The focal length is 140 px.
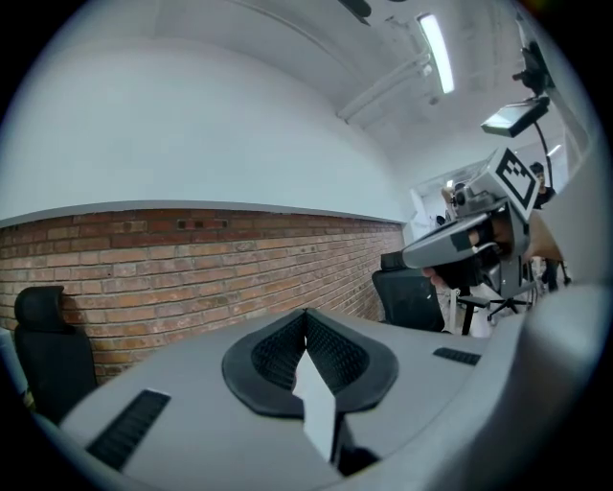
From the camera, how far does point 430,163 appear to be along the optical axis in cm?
222.8

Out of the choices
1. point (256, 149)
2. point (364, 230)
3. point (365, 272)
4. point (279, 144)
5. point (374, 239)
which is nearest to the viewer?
point (256, 149)

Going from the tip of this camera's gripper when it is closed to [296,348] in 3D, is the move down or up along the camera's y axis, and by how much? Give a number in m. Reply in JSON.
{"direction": "down", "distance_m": 0.024}

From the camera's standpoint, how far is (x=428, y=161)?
88.30 inches

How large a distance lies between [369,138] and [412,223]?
185.5cm

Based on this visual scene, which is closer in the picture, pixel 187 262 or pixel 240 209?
pixel 187 262

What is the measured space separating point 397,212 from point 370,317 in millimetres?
1710

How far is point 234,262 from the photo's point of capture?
61.4 centimetres

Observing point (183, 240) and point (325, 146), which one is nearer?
point (183, 240)

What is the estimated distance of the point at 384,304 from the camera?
0.940 meters

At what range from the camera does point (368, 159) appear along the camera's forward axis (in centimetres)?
172.2

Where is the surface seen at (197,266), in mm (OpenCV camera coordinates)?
(-438, 97, 511)

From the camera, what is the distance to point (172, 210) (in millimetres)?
470

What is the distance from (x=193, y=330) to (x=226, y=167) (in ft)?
2.234

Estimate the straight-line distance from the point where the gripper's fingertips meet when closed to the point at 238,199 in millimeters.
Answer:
554

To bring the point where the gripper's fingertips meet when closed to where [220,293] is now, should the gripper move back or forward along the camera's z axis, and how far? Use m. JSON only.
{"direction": "forward", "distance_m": 0.438}

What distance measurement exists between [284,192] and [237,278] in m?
0.473

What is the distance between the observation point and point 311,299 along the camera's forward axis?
849 mm

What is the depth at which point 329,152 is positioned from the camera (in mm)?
1066

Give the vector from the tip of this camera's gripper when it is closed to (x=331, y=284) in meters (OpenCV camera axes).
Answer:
(0.186, 0.242, 0.877)

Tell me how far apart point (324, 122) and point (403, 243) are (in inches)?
100.61

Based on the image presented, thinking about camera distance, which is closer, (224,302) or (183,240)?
(183,240)

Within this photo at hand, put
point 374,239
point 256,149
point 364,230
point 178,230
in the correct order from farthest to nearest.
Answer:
point 374,239, point 364,230, point 256,149, point 178,230

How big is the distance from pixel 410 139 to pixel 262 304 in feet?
13.148

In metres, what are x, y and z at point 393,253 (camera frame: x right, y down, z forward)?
(0.769, 0.095, 1.133)

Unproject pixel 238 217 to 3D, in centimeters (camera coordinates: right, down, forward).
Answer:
(-31.9, -12.4, 66.3)

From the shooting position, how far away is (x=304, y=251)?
2.902ft
